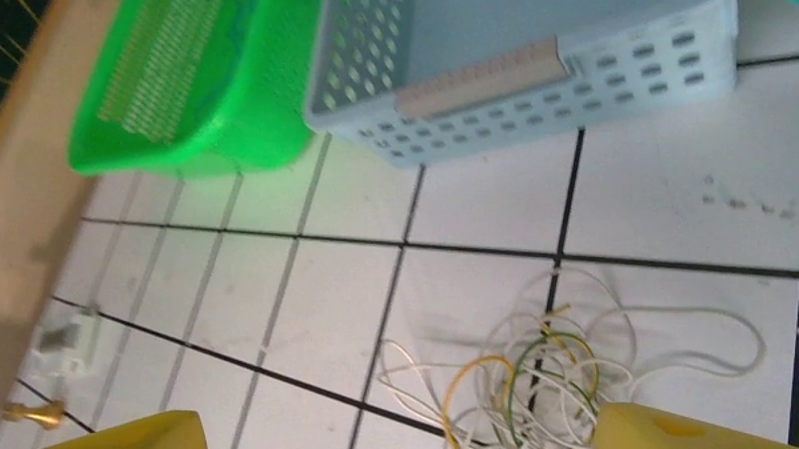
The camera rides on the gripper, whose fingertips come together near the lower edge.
[INFO] forward end effector travel left to the tan strip: 0.168 m.
[INFO] forward end effector travel left to the blue basket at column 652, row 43: 0.156 m.
[INFO] side shift to align with the blue basket: Right: 0.105 m.
